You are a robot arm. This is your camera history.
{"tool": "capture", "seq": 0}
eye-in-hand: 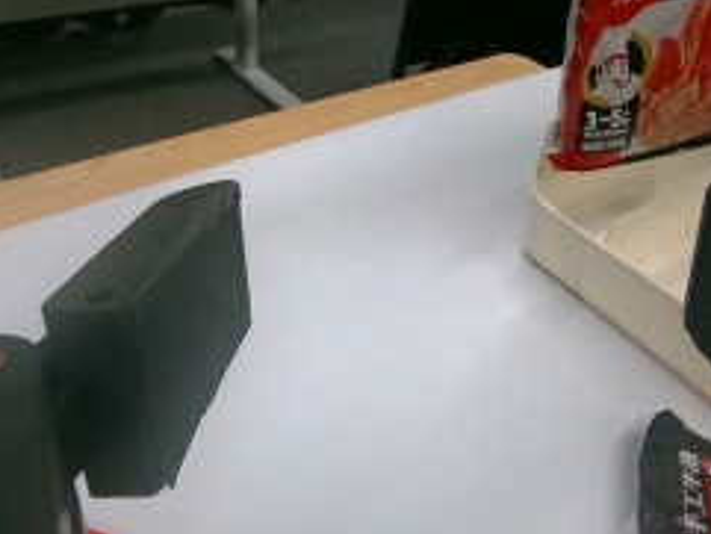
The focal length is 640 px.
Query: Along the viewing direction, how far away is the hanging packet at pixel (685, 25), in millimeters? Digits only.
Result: 314
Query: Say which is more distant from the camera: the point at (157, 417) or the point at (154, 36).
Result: point at (154, 36)
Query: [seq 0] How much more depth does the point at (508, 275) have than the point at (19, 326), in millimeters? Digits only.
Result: 58
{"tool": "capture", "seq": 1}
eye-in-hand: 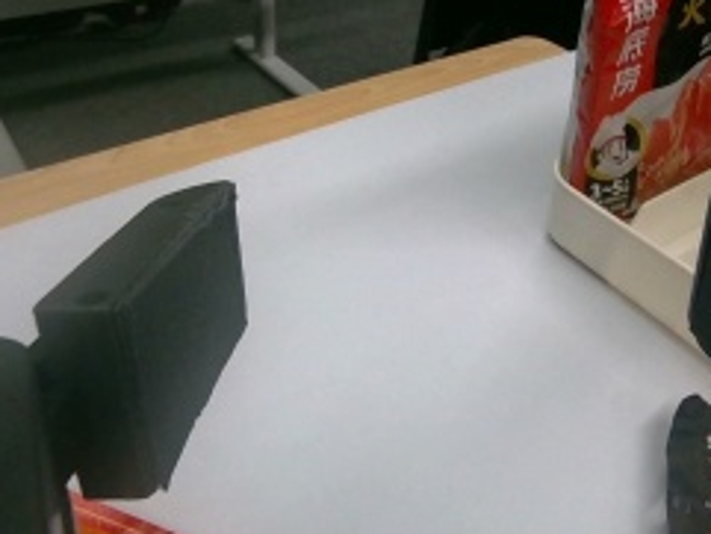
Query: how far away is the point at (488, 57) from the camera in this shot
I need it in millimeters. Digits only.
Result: 635
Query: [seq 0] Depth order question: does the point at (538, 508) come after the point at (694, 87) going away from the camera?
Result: Nope
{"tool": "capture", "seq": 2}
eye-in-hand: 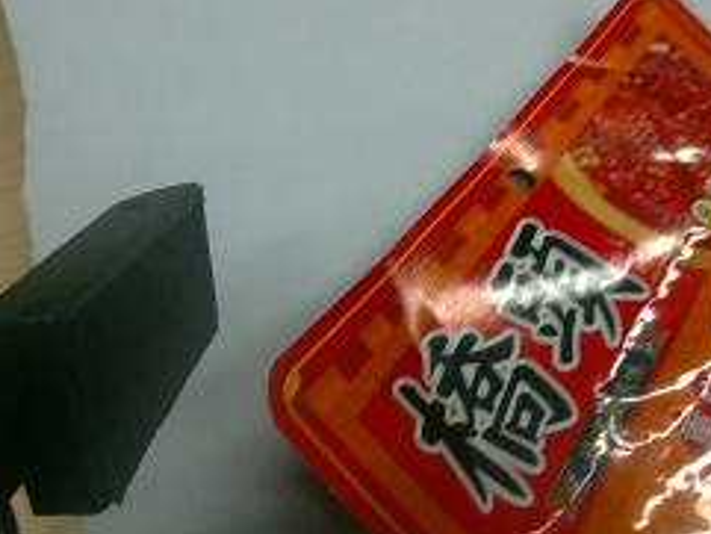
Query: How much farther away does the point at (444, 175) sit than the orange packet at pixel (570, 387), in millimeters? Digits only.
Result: 35
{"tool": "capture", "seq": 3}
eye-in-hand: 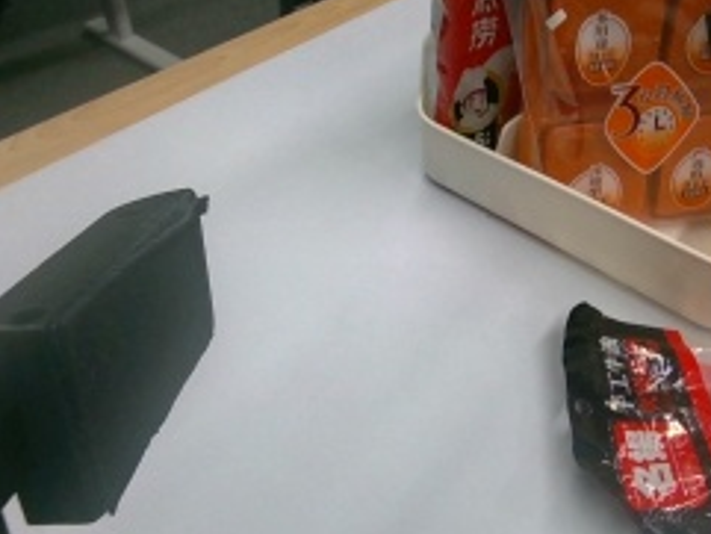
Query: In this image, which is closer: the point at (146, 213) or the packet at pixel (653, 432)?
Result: point at (146, 213)
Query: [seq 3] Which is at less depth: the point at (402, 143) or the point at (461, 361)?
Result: point at (461, 361)
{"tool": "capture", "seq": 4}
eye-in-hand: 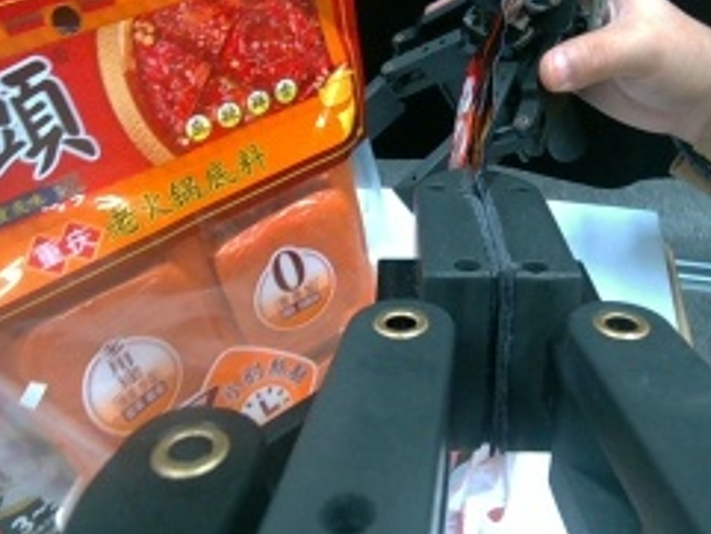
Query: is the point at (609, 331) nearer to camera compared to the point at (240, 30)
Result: Yep
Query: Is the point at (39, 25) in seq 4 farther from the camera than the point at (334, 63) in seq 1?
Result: Nope
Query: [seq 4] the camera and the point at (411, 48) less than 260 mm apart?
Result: Nope
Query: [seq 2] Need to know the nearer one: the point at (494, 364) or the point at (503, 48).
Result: point at (494, 364)
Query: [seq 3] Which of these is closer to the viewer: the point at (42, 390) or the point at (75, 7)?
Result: point at (42, 390)
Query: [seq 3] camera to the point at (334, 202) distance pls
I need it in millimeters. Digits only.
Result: 398
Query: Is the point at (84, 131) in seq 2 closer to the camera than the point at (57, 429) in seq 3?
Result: Nope
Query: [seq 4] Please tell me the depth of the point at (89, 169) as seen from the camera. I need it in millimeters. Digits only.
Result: 214
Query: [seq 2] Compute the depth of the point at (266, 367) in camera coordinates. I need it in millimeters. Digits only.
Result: 130
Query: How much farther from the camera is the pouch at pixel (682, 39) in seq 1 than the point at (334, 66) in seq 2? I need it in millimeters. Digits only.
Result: 135
